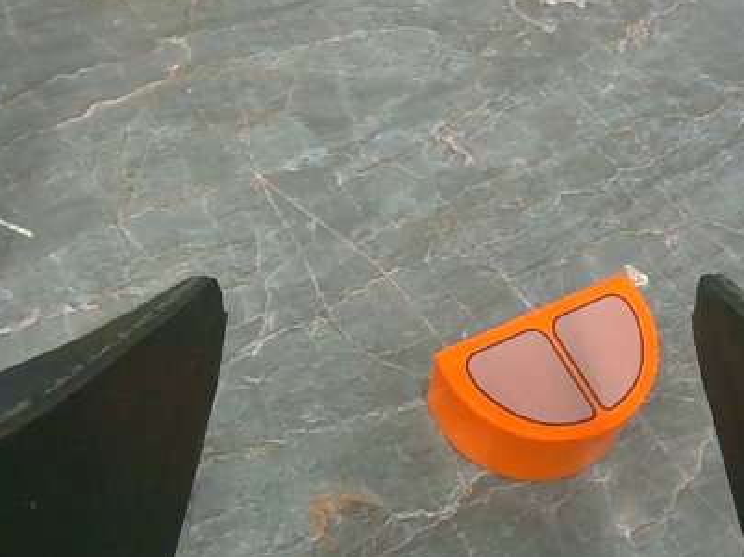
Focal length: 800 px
Is the orange half-round block located at <539, 387> less wide than 0.03 m? Answer: No.
To be centred horizontally in the shot, must the orange half-round block located at <539, 387> move to the right or to the left? Answer: Left.
